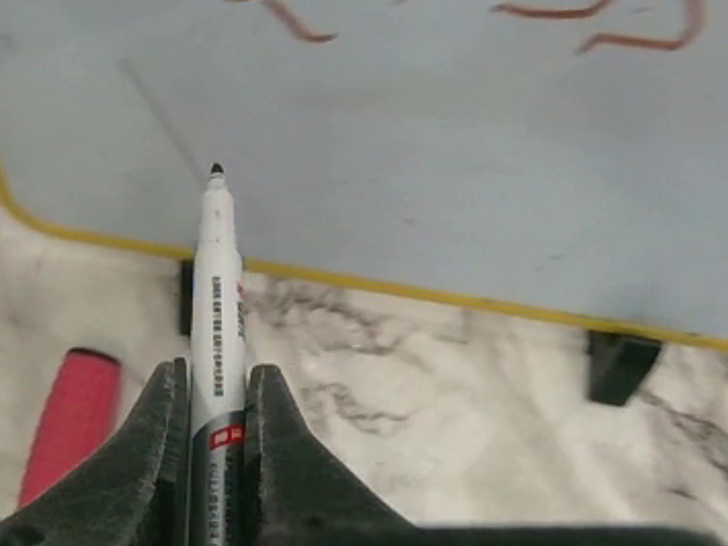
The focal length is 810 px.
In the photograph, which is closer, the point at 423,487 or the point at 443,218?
the point at 443,218

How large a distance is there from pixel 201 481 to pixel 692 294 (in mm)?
186

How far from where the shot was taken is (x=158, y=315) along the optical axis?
27.5 cm

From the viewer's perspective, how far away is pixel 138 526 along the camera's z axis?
0.075 meters

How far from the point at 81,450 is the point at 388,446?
0.324ft

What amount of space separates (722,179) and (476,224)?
0.208ft

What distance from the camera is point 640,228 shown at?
232mm

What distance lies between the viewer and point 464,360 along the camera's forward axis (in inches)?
11.11

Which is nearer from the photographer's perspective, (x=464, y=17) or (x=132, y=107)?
(x=464, y=17)

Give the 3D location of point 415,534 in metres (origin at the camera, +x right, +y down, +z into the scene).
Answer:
(0.002, 0.011, 0.035)

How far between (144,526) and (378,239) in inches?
7.00

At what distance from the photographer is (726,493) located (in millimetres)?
275

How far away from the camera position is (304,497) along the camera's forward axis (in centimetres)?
8.6

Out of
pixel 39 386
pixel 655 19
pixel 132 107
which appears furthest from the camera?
pixel 39 386

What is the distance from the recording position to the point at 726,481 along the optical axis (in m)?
0.276

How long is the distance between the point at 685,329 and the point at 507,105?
0.111 metres

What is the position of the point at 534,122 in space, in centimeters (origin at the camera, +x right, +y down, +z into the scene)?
(4.1, -3.7, 20.6)

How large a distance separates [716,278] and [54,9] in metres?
0.197

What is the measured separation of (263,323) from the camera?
27.9cm

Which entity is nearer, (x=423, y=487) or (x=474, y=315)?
(x=423, y=487)

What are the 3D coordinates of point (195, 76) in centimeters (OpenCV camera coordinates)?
(-4.3, -5.0, 20.4)

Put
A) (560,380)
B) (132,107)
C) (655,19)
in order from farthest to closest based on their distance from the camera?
(560,380) > (132,107) > (655,19)

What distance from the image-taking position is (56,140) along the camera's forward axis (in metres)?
0.229
